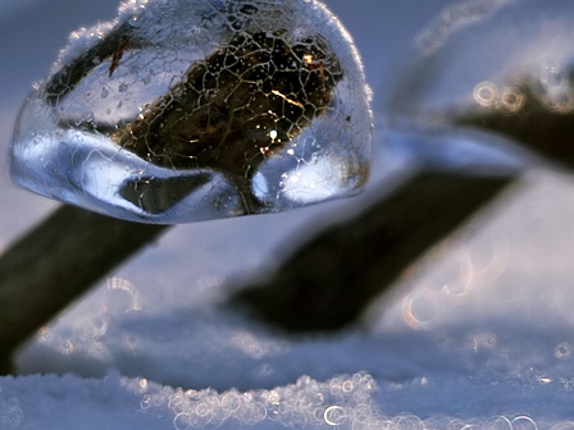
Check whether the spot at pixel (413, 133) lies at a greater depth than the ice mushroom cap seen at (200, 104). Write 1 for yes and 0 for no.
1
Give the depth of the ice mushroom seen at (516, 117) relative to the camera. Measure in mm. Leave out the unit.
86
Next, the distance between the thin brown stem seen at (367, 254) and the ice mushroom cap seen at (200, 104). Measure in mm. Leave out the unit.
23
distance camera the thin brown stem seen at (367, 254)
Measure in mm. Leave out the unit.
88
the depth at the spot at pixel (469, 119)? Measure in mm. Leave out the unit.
86
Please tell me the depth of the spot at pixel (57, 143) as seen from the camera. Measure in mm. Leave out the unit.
69
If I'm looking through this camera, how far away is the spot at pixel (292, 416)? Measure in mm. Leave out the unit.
70
